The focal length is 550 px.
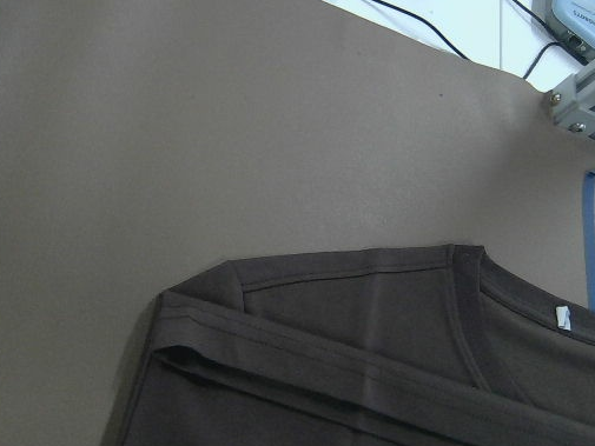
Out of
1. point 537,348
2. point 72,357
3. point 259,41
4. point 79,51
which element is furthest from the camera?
point 259,41

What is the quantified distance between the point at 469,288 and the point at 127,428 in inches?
8.02

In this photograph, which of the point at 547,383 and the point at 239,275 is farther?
the point at 547,383

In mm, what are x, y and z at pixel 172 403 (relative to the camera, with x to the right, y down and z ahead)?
(-56, 81, 244)

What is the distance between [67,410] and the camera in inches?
8.99

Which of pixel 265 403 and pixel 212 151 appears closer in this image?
pixel 265 403

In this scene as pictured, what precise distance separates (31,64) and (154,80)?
2.53 inches

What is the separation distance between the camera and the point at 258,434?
0.820 ft

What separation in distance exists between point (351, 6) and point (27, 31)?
0.341 meters

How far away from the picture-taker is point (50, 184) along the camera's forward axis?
0.870 feet

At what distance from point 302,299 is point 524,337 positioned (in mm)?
140

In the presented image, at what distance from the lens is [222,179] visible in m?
0.299

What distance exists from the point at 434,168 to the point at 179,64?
0.171 metres

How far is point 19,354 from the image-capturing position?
0.230 metres

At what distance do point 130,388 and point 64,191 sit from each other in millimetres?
101

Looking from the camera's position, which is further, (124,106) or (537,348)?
(537,348)

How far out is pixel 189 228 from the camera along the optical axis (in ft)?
0.922

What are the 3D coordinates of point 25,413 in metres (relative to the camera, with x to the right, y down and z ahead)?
(-0.112, 0.079, 0.222)

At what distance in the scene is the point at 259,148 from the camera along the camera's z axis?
1.035ft

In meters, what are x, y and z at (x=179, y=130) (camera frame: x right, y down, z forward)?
(-0.065, -0.052, 0.303)

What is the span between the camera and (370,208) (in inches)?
12.81

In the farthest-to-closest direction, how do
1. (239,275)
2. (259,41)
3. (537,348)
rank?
(259,41) > (537,348) > (239,275)

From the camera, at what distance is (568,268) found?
36.0 cm
